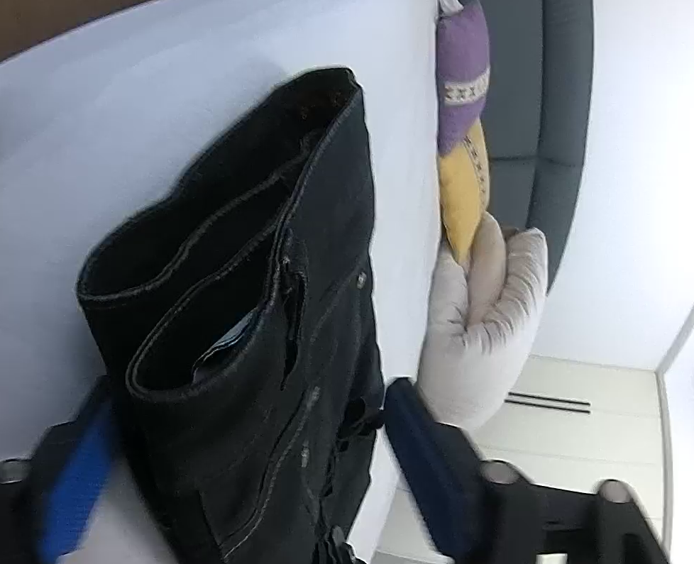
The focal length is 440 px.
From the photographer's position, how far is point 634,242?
2150 millimetres

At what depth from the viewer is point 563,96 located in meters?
1.738

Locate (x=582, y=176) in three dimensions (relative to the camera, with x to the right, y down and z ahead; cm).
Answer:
(124.9, -52.3, 201.4)

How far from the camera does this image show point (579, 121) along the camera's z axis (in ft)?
5.856

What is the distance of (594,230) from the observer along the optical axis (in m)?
2.182

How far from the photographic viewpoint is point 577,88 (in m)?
1.691

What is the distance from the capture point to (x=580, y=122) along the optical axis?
1.787m

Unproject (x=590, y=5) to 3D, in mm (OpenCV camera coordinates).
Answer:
(1143, -1167, 1440)

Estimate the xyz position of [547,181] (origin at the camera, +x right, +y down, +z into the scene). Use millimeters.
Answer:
(1026, -486, 2021)

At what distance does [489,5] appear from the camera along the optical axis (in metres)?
1.555

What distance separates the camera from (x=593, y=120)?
182.5 cm

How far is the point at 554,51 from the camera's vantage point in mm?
1619
